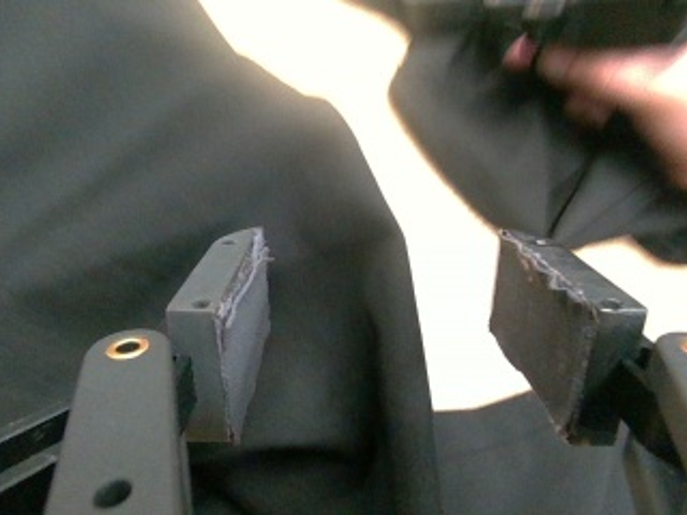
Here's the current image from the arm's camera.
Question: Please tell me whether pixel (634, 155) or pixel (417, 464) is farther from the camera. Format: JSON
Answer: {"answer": "pixel (634, 155)"}

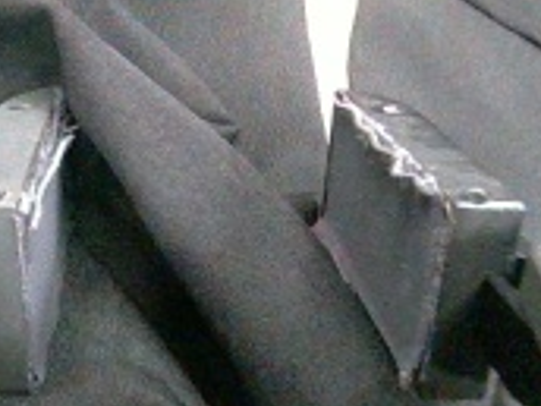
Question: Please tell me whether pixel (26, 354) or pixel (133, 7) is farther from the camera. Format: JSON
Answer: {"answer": "pixel (133, 7)"}

